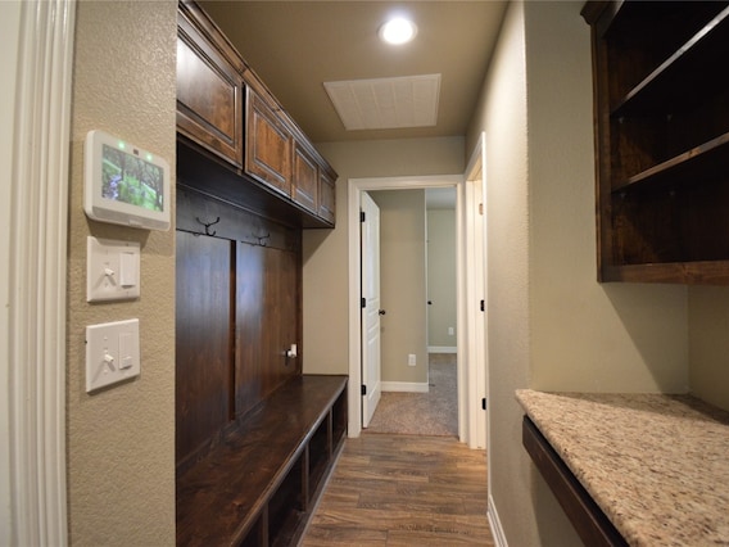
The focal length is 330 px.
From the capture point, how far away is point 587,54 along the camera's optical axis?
3.75ft

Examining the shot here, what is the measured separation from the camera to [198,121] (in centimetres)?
108

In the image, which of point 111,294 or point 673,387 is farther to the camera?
point 673,387

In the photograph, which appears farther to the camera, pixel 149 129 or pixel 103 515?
pixel 149 129

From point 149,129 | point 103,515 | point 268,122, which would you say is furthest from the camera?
point 268,122

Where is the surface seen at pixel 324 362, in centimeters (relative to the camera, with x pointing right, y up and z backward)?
(-33, -75, -276)

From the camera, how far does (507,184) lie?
1.43m

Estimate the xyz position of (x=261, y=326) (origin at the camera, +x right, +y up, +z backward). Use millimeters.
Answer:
(-644, -334, -2087)

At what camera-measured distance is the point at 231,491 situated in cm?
126

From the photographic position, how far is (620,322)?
3.68 ft

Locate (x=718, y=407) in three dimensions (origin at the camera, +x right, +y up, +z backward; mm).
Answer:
(1080, -409, -969)

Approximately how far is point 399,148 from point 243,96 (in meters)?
1.62

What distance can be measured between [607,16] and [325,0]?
3.47 feet

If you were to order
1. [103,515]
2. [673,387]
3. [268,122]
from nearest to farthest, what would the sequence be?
[103,515], [673,387], [268,122]

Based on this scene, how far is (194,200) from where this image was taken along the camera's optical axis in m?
1.47

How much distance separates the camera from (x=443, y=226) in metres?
5.53

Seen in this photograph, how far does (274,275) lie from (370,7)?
5.27 feet

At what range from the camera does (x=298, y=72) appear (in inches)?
73.4

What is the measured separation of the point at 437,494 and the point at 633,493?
5.42 feet

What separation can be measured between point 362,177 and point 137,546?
251 cm

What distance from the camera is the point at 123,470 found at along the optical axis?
668 millimetres

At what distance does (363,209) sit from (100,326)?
7.90 ft

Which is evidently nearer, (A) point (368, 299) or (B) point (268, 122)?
(B) point (268, 122)
